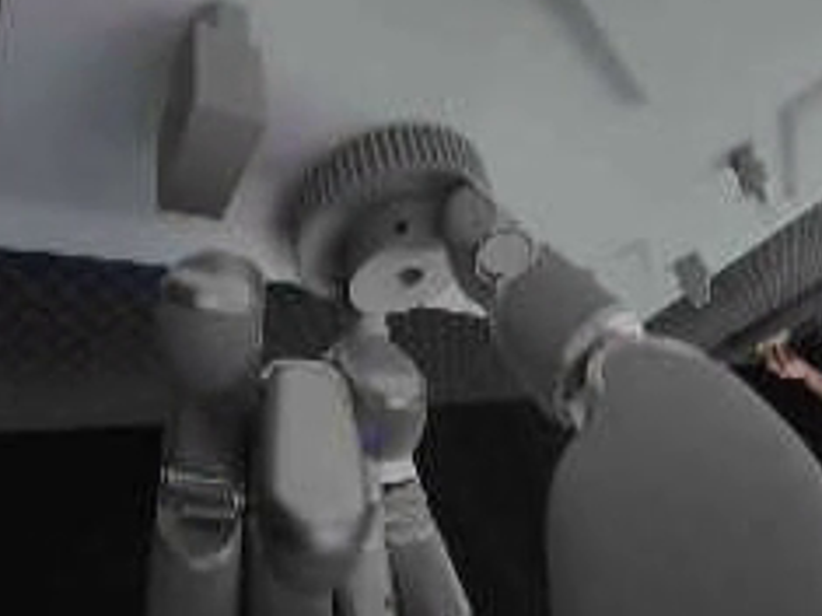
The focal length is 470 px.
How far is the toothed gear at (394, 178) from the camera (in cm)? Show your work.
Real size ≈ 4.7 cm
Endpoints: (298, 247), (457, 134)
Size in the image = √((457 - 298)² + (247 - 134)²) = 195 px
Depth = focal length × real size / size in the image = 470 × 4.7 / 195 = 11.3 cm
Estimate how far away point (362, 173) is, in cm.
10.7
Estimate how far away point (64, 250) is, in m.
0.093
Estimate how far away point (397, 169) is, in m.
0.108
